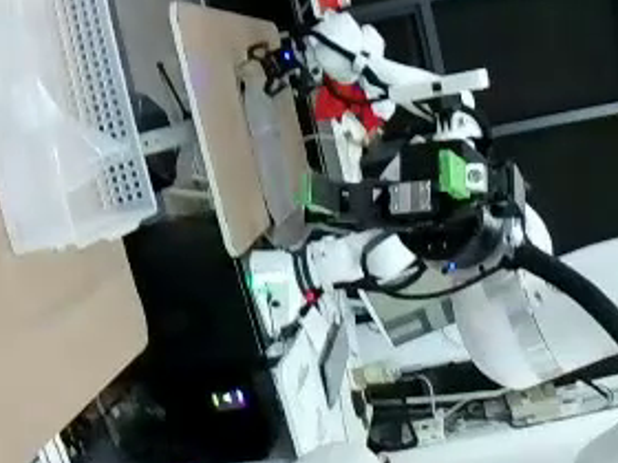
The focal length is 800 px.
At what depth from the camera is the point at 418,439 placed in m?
4.706

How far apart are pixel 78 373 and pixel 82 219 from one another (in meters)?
0.173

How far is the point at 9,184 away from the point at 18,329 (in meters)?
0.131

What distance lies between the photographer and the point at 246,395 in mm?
2750

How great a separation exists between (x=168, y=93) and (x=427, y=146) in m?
3.364

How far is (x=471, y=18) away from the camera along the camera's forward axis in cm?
479.8

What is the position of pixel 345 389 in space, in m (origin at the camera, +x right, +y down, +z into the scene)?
(0.110, 0.494, 2.467)

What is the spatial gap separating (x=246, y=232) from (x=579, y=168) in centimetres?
344.3

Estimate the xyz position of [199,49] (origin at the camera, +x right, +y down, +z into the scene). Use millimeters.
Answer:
(-267, -435, 1875)

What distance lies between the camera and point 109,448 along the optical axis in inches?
95.91

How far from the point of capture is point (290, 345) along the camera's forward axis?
200.3 cm

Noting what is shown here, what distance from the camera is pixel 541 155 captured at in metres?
4.867

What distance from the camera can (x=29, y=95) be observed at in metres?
0.790

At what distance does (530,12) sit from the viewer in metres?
4.705

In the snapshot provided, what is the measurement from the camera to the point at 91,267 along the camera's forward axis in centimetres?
86.2

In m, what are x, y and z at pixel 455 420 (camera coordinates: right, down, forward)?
(0.900, 1.172, 4.798)
